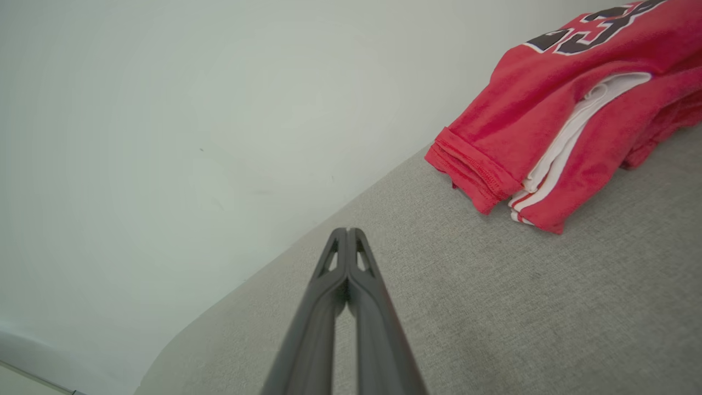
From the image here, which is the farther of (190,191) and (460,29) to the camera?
(190,191)

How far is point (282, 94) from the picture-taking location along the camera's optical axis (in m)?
0.576

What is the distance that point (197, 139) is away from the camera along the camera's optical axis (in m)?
0.612

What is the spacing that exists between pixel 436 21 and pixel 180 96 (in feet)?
1.805

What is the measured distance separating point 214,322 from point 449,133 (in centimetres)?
50.8

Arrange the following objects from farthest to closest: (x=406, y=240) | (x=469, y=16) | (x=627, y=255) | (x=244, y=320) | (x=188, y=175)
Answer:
(x=188, y=175) > (x=469, y=16) > (x=244, y=320) > (x=406, y=240) > (x=627, y=255)

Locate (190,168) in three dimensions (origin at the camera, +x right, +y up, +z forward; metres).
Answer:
(-0.385, 0.066, 0.642)

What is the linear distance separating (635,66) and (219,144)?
2.182ft

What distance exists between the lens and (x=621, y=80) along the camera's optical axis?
0.171m

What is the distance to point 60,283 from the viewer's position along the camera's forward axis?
713 millimetres

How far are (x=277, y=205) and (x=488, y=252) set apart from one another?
0.567 m

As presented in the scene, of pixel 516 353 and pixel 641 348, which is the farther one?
pixel 516 353

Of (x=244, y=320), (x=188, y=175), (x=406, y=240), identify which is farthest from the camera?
(x=188, y=175)

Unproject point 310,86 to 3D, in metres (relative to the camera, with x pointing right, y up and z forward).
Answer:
(-0.086, 0.233, 0.571)

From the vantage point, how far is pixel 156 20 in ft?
1.621

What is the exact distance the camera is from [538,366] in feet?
0.469

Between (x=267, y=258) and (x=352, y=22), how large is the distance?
2.013ft

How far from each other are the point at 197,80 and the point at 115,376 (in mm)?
1050

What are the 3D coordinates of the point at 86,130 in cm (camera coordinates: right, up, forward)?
(-57.0, 14.2, 56.0)

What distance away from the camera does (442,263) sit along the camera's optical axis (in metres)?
0.229

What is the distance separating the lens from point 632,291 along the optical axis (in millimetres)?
139

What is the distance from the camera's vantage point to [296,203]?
69.3 cm

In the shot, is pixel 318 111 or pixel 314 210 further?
pixel 314 210
